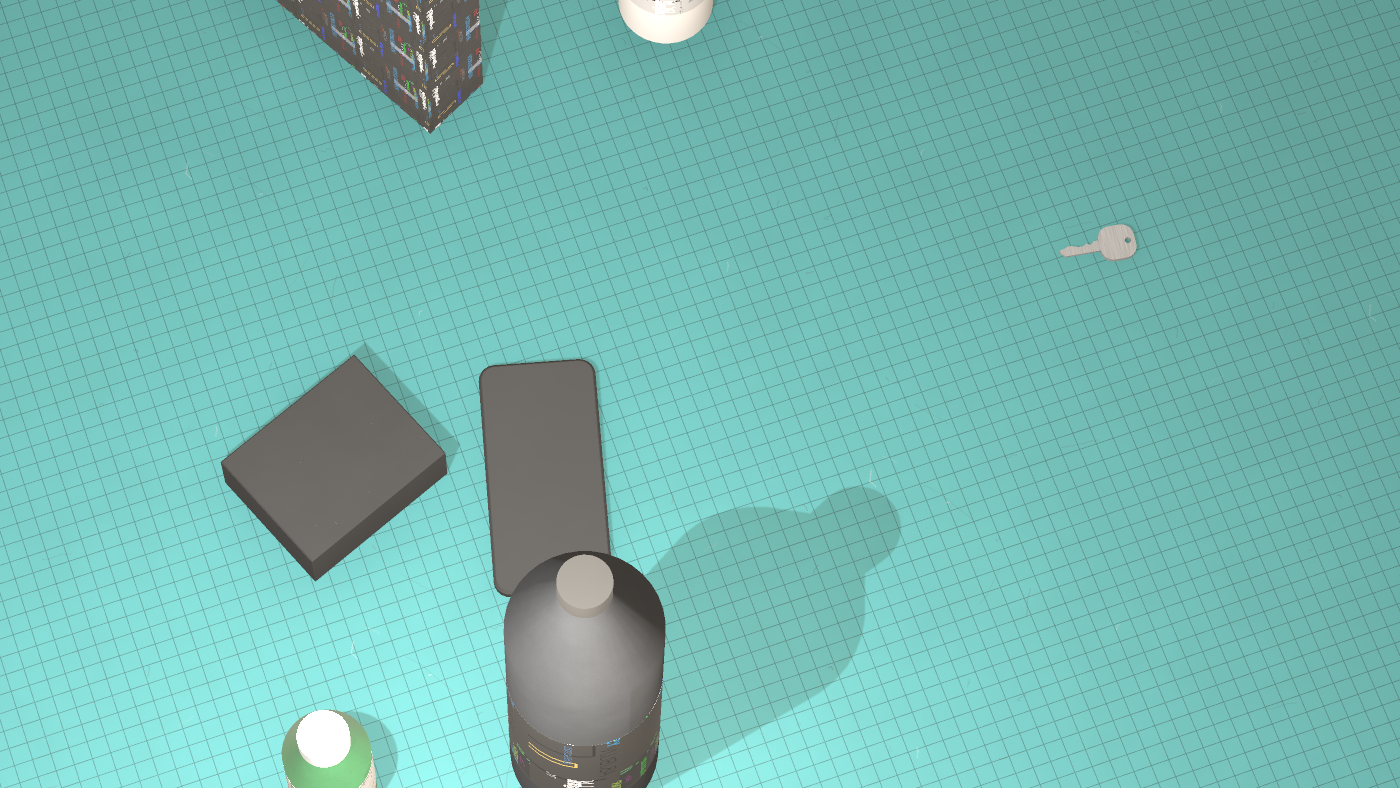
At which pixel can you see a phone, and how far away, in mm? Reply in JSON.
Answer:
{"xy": [542, 465], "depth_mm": 2587}

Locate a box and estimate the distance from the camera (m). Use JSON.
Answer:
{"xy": [334, 467], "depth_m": 2.551}

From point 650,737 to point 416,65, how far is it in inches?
17.69

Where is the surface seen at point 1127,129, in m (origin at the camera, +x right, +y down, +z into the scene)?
(0.269, -0.166, 2.686)

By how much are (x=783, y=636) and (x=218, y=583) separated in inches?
13.40

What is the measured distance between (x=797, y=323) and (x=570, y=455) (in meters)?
0.17

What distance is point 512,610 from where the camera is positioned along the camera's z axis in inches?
90.92

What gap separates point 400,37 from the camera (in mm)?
2574

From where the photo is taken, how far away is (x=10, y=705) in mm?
2532

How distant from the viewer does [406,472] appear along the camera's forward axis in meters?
2.55

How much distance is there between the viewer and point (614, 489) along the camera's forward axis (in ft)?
8.50

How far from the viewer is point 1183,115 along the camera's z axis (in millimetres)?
2691

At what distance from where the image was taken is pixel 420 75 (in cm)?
260.0

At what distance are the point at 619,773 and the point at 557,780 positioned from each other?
0.04 metres

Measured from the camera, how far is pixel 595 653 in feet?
7.46

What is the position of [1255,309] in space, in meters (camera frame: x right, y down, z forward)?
(0.344, -0.052, 2.645)
